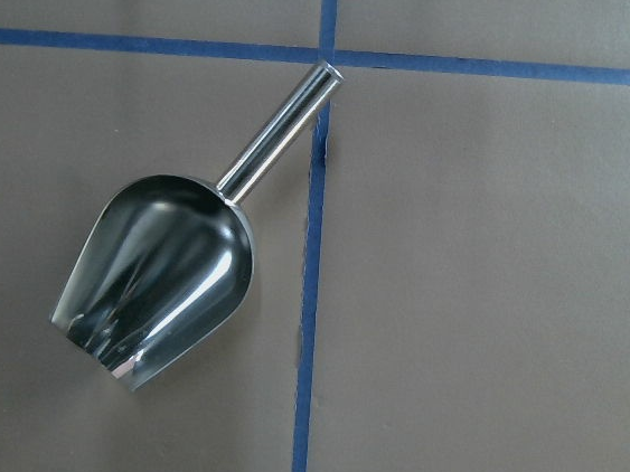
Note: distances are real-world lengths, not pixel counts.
Distance, the spot at (27, 198) to the spot at (373, 11)?
=> 25.8 centimeters.
Distance, the spot at (420, 222) to the spot at (489, 328)?
=> 8.6 centimeters.
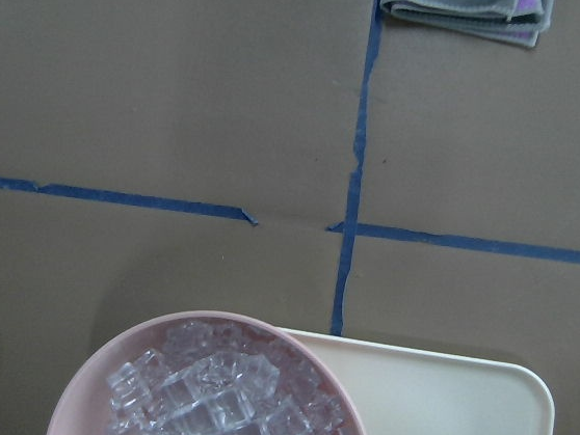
Distance, the spot at (159, 30) to the spot at (425, 369)?
=> 35.3 centimeters.
Distance, the spot at (438, 130) to the spot at (469, 270)?
=> 11.4 centimeters.
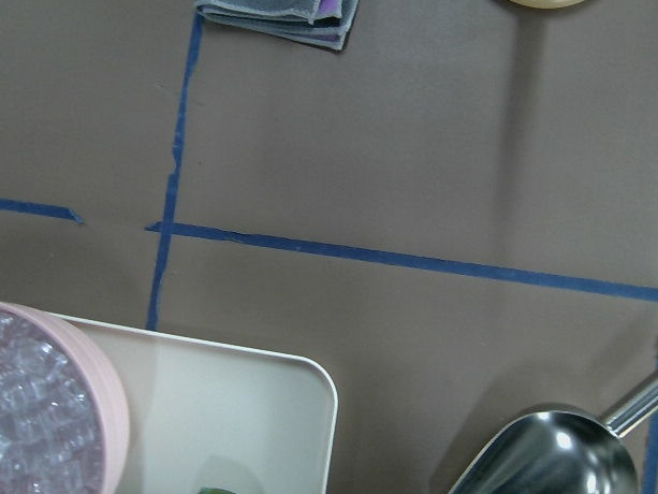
Distance, the spot at (102, 127) to the spot at (310, 403)?
=> 29.4 centimeters.
Distance, the spot at (444, 199) to the spot at (600, 83)?
=> 15.1 centimeters.
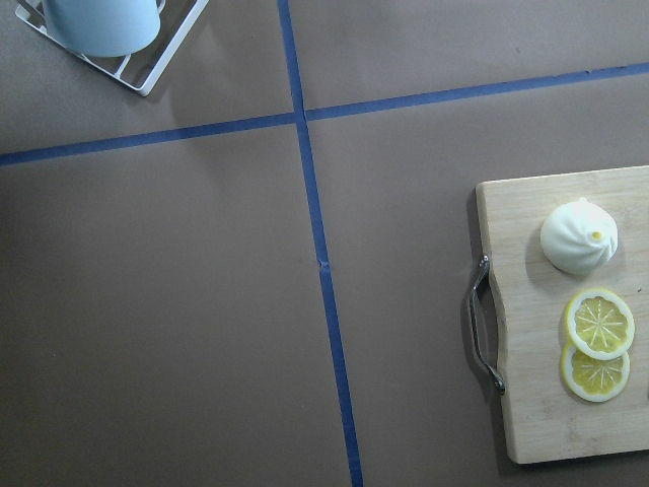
Distance, the spot at (596, 268) to the spot at (591, 321)?
=> 4.5 centimeters.
Distance, the spot at (631, 264) to the spot at (4, 335)?
=> 53.9 centimeters.
